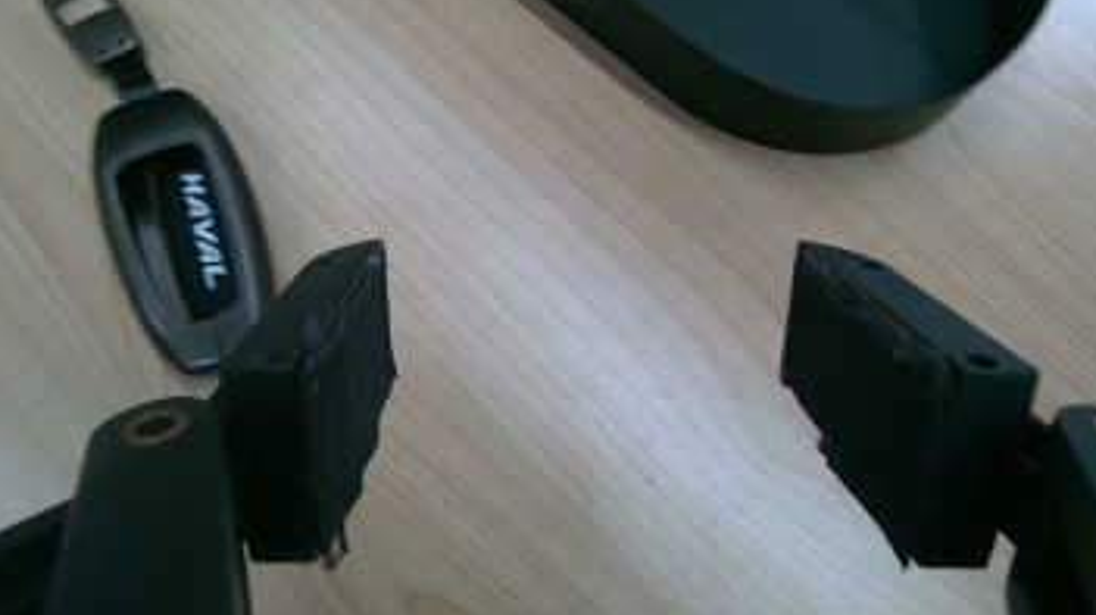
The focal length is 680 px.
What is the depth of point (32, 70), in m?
0.223
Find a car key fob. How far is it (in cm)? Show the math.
Pixel: (179, 210)
Edge pixels: (98, 188), (228, 144)
Size in the image = √((228 - 98)² + (188 - 144)²) = 137 px
True size ≈ 3.7 cm
Depth = focal length · true size / size in the image = 680 · 3.7 / 137 = 18.4 cm
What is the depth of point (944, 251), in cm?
21.9
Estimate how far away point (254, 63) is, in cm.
22.8
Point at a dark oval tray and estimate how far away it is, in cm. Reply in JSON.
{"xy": [813, 1], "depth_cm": 25.0}
